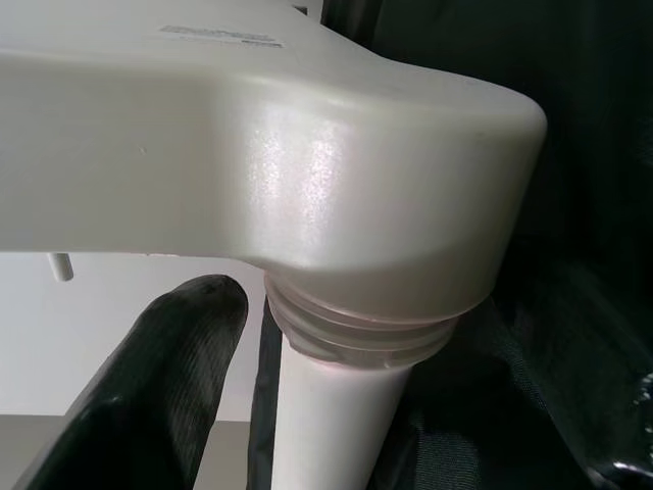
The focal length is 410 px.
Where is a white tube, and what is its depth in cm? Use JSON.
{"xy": [337, 408], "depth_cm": 9.1}
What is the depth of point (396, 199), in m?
0.060
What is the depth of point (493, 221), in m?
0.068
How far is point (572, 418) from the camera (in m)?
0.065
